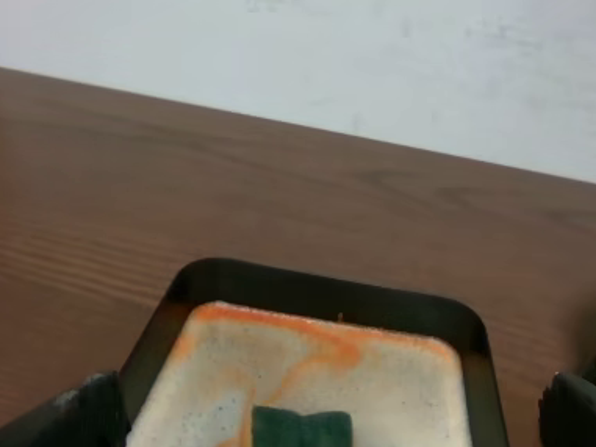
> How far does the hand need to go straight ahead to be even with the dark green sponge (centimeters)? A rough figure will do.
About 9 cm along the axis.
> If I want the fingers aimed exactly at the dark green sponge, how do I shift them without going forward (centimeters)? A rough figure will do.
Correction is 1 cm to the left and 12 cm down.
